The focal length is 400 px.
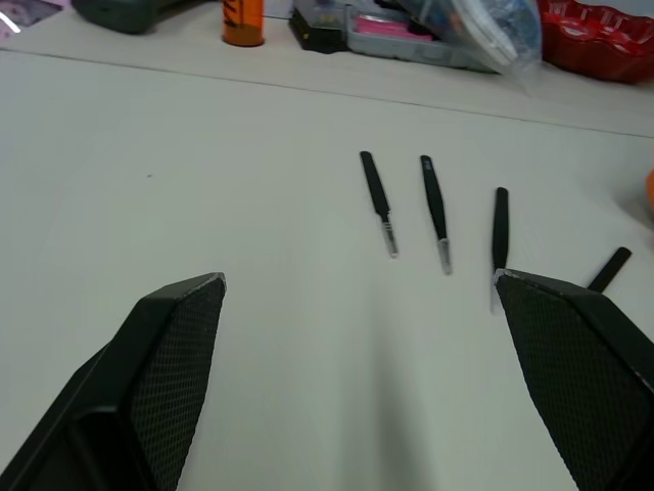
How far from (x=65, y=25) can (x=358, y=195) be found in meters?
0.410

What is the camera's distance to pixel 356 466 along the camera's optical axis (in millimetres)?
135

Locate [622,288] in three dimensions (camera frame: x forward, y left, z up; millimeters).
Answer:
(218, -162, -24)

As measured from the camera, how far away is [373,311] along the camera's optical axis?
18.6 centimetres

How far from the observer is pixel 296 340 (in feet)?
0.554

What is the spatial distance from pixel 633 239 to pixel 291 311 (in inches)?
8.84

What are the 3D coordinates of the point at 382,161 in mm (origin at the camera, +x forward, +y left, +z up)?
(287, -39, 60)

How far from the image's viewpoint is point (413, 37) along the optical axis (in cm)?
45.8

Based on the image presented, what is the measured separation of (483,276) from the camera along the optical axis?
213 millimetres

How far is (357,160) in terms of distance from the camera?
28.5cm

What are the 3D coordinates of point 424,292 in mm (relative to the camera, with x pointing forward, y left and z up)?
(199, -48, -23)

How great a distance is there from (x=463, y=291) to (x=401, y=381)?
6.6 centimetres

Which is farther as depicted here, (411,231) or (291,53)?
(291,53)

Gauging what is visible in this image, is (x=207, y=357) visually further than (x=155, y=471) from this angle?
Yes

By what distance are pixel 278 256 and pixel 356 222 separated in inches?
2.12

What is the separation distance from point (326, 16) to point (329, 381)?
1.424 ft

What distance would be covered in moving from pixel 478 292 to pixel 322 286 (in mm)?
80

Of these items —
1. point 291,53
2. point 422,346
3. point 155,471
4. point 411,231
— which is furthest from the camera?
point 291,53

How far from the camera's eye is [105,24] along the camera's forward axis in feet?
1.372

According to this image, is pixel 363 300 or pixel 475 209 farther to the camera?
pixel 475 209

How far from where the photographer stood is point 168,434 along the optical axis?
0.067 metres

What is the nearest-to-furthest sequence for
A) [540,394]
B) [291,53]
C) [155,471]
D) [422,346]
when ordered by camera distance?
1. [155,471]
2. [540,394]
3. [422,346]
4. [291,53]

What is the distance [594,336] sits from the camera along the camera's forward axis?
6.6cm
